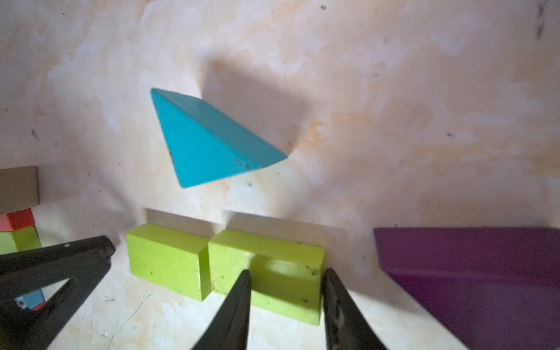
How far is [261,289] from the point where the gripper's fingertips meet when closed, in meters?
0.010

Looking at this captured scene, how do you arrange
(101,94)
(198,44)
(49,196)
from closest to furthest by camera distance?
1. (198,44)
2. (101,94)
3. (49,196)

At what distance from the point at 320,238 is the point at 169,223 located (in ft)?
0.335

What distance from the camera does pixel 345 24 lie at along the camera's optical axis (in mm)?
79

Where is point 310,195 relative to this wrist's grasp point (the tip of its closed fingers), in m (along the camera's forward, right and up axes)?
(0.001, 0.014, 0.040)

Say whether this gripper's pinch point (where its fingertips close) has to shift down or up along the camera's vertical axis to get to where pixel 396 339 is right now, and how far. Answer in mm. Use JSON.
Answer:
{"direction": "down", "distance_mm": 24}

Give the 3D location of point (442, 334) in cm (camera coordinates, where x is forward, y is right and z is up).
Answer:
(8.7, 7.1, -6.7)

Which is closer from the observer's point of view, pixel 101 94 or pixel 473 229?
pixel 473 229

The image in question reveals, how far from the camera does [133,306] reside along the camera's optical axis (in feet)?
0.546

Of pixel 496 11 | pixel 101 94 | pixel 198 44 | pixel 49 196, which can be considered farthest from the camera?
pixel 49 196

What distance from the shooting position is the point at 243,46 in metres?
0.095

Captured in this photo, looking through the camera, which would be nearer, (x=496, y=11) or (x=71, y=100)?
(x=496, y=11)

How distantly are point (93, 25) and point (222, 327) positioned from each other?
7.14 inches

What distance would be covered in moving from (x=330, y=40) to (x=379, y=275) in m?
0.100

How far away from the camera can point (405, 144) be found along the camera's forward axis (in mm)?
79

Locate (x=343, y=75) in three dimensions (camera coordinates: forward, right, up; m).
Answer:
(0.082, 0.026, 0.038)

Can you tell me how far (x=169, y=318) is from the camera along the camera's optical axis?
15.2cm

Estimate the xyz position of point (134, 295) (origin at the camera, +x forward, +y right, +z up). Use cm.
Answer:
(16.3, -12.1, -9.5)

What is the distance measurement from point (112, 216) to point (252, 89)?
150mm

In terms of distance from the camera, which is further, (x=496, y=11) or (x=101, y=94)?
(x=101, y=94)

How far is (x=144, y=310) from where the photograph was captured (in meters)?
0.161

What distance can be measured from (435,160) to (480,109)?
0.021m

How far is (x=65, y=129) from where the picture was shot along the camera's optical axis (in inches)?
6.15

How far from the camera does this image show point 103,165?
5.80 inches

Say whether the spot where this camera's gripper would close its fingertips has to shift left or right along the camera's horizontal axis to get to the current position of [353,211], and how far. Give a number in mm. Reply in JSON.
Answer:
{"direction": "right", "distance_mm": 33}

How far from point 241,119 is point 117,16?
101 mm

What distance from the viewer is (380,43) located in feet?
0.249
